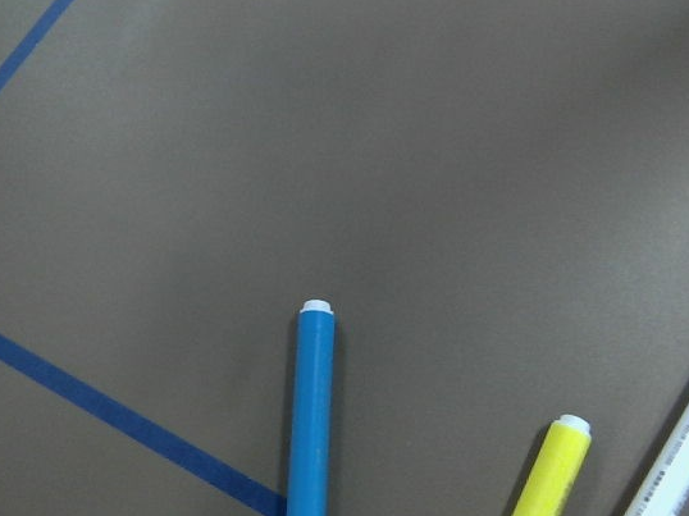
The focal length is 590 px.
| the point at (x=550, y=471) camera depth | 23 cm |
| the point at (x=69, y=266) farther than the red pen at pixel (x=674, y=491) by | 5 cm |
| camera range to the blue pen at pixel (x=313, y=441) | 23 cm |
